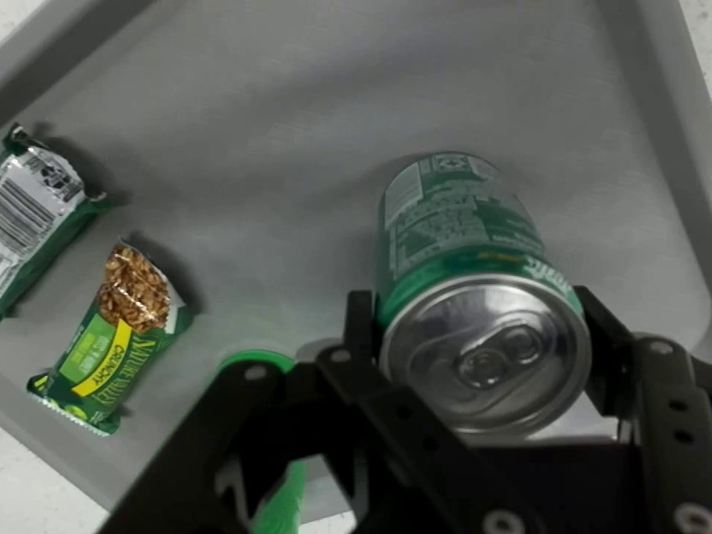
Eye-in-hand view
From the camera, how far is the surface at column 256, row 147? In centimeters, please. A rough figure will do.
~24 cm
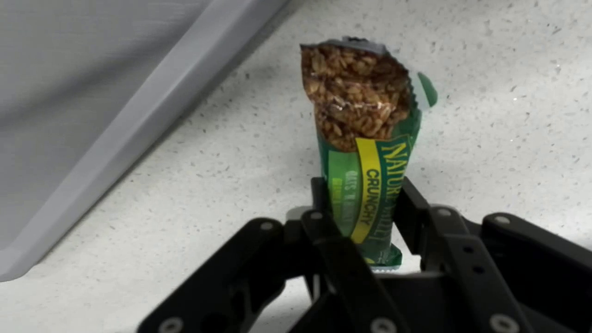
From the camera, how far is the surface at column 215, row 299? In centimeters, please. A rough figure will do.
~9 cm
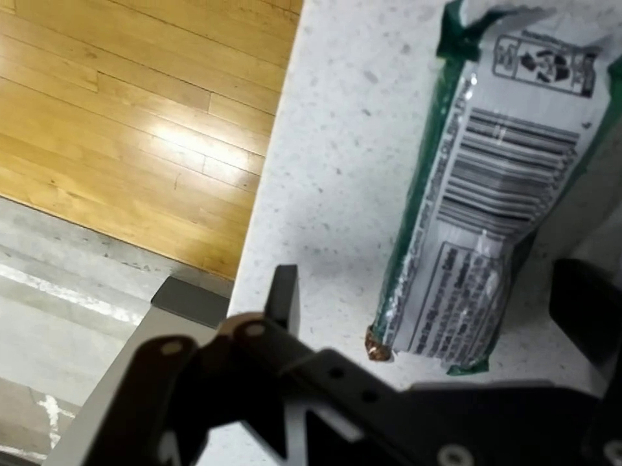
From the camera, how far is the surface at column 102, row 193? In centimeters, please. A rough figure will do.
~137 cm
